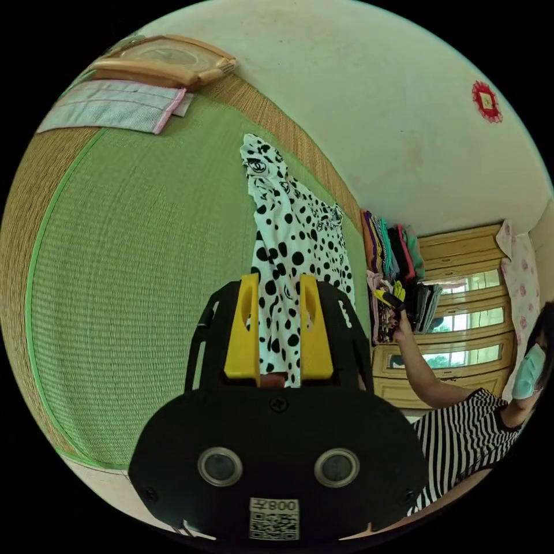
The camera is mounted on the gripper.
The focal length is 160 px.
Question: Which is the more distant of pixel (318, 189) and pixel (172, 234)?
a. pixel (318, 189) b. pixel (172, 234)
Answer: a

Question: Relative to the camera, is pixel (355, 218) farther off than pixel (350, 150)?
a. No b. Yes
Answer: b

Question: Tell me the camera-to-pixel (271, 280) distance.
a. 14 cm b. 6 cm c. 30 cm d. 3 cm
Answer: c

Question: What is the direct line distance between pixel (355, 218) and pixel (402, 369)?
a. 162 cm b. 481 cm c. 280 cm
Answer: a

